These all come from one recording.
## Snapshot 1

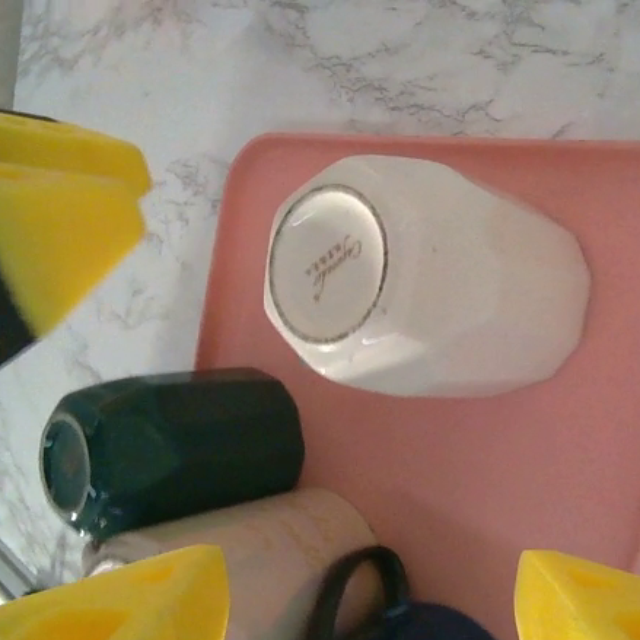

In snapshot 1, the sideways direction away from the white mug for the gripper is left.
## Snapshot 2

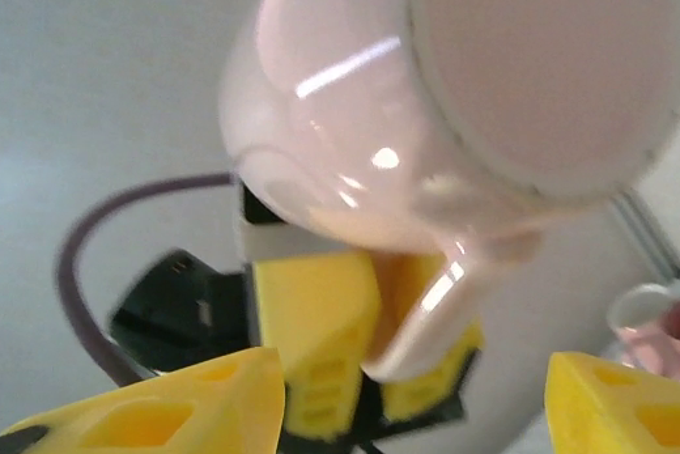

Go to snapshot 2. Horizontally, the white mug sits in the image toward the right.
